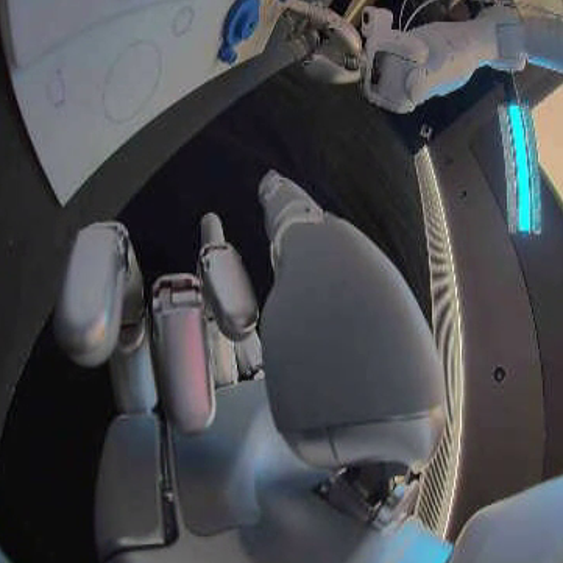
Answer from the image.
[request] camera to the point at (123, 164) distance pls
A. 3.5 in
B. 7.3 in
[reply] B
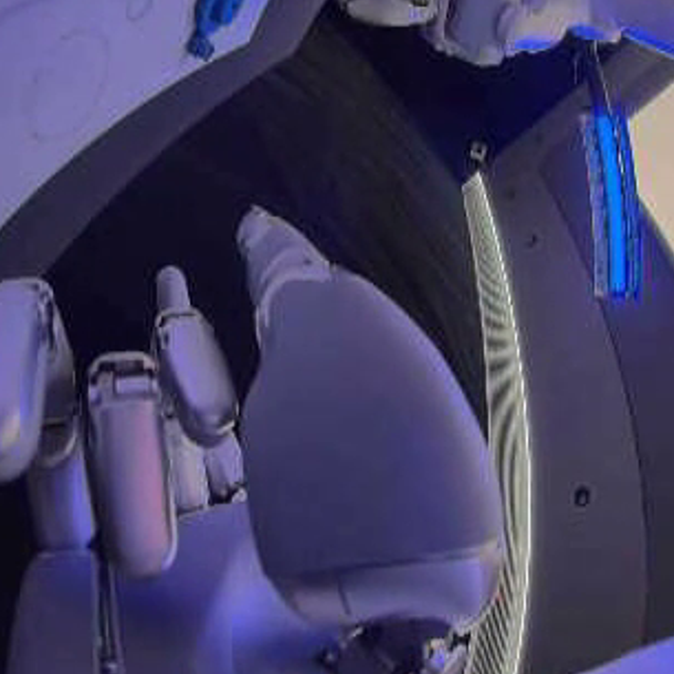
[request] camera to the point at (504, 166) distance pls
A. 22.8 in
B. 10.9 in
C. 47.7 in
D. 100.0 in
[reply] D
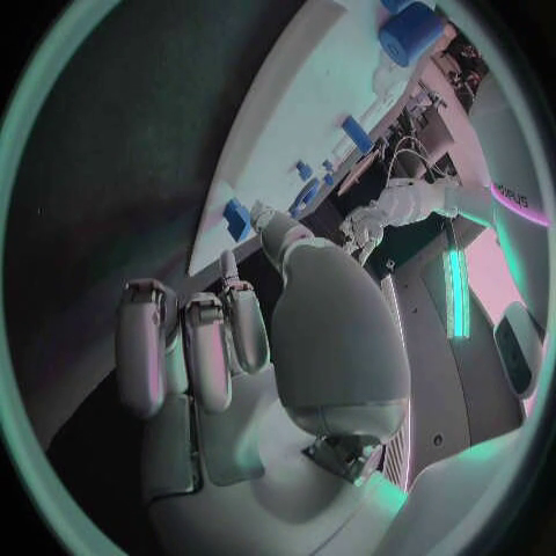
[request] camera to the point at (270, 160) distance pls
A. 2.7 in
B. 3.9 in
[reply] B
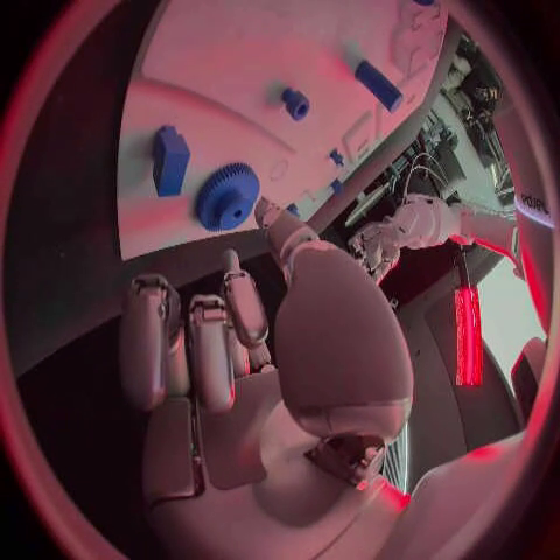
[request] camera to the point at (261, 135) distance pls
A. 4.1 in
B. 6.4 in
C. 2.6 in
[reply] A
